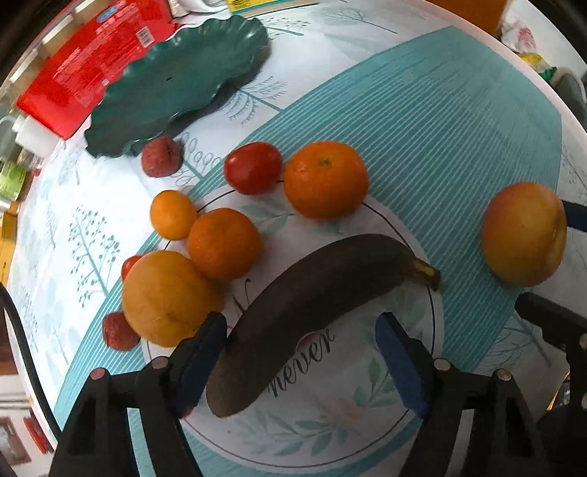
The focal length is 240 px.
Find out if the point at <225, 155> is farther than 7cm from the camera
Yes
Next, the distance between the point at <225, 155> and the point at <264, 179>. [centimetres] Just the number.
5.3
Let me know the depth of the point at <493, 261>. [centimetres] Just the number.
10.0
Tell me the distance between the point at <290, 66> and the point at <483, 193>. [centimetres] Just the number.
20.2
